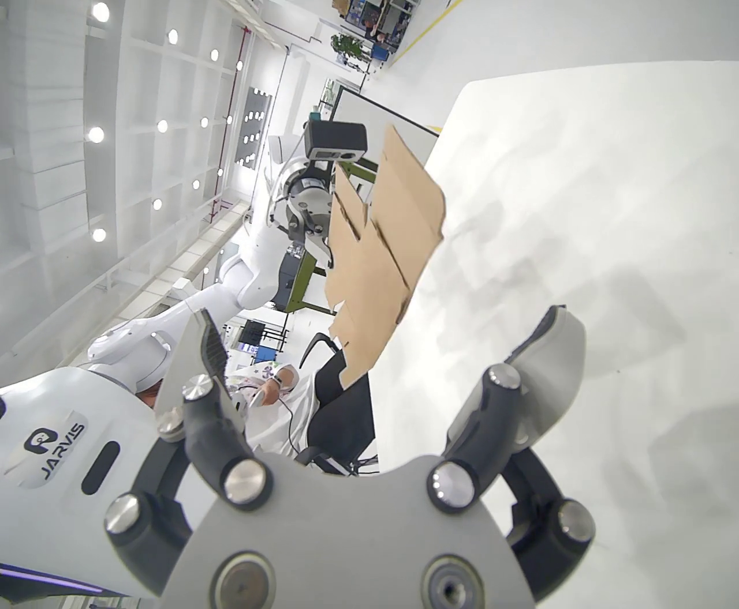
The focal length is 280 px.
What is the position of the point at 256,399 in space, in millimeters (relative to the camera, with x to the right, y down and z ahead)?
(-391, 411, 974)

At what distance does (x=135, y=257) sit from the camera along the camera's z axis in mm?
4873

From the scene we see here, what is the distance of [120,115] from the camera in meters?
3.777

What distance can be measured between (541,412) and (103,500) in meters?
0.510

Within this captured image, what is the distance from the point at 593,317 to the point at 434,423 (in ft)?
0.773

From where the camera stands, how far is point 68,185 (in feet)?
11.580

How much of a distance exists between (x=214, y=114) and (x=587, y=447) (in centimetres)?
723.6

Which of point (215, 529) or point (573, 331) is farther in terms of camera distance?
point (573, 331)

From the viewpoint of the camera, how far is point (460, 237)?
1.358ft

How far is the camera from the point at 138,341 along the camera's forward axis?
509 mm

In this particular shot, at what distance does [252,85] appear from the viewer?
5540 mm

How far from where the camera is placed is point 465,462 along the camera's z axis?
60mm

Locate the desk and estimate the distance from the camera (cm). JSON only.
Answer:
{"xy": [578, 172], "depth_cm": 24.6}

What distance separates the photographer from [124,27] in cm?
335.4

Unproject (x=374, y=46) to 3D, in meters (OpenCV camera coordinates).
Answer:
(0.157, -4.029, 4.486)

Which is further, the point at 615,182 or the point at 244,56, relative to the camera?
the point at 244,56

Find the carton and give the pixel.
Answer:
(381, 241)

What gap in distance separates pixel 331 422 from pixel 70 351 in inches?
213.96

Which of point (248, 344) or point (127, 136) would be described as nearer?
point (127, 136)
